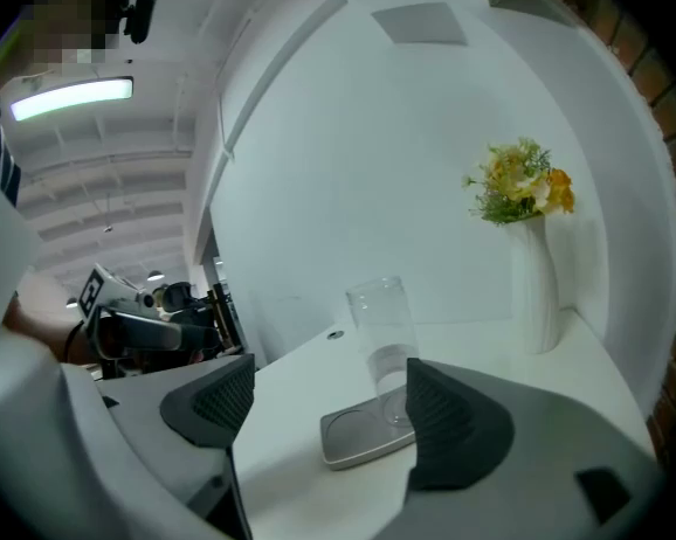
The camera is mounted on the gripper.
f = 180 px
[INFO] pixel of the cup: [380, 329]
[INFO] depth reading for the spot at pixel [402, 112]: 0.384 metres.
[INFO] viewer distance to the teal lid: No teal lid visible.
